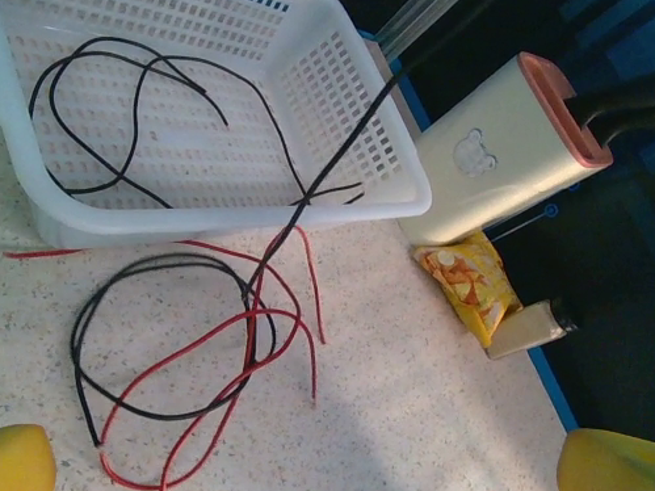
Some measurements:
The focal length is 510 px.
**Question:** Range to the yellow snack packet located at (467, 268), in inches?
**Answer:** 22.9 in

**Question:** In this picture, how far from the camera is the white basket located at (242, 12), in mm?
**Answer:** 482 mm

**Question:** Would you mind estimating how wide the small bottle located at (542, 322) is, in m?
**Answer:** 0.041 m

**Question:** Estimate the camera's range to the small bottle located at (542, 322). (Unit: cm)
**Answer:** 54.8 cm

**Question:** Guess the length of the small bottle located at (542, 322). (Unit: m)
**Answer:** 0.086 m

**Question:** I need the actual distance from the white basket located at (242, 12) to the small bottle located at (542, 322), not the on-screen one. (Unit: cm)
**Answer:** 44.2 cm

